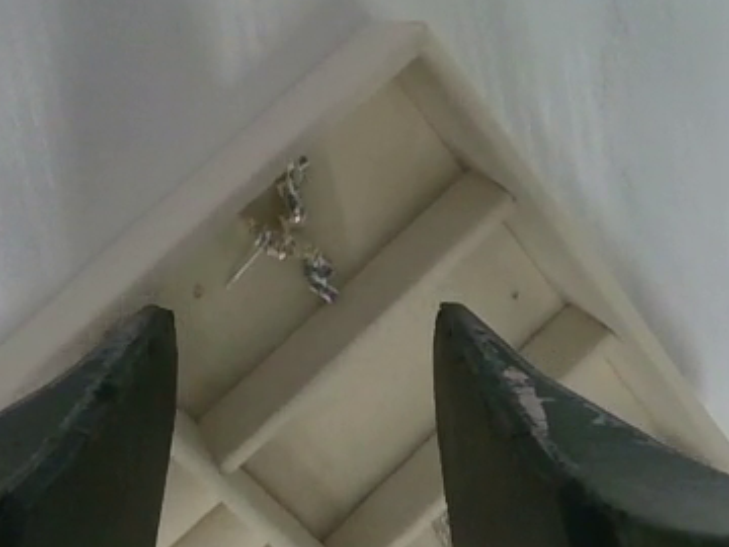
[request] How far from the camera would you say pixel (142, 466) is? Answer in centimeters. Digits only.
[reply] 11.5
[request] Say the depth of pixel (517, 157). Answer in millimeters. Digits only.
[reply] 173
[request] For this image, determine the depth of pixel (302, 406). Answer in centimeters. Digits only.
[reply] 18.0
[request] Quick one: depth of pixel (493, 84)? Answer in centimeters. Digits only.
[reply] 18.5
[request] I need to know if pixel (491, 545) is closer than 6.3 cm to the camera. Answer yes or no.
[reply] no
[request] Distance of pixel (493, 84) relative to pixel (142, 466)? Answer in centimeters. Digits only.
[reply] 11.1
